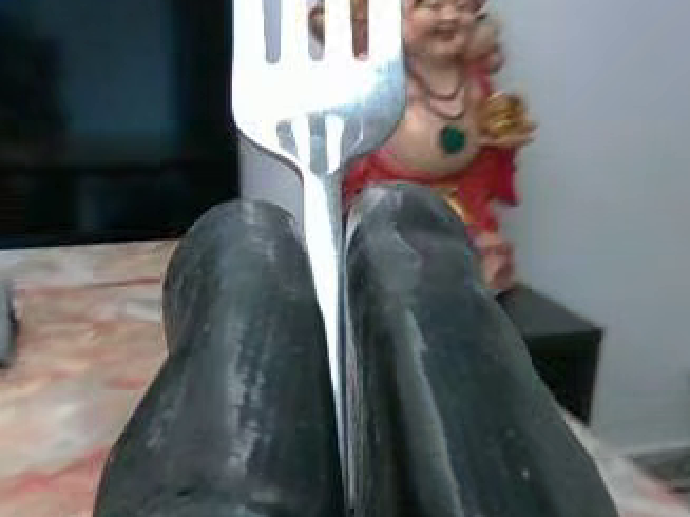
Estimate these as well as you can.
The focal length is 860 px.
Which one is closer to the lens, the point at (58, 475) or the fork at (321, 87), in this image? fork at (321, 87)
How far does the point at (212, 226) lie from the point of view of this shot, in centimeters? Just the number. 9.4
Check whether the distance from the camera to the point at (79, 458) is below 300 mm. nope
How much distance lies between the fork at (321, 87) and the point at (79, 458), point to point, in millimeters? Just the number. 386
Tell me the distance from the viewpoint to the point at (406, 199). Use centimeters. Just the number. 10.0
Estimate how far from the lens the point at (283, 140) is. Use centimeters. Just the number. 11.3
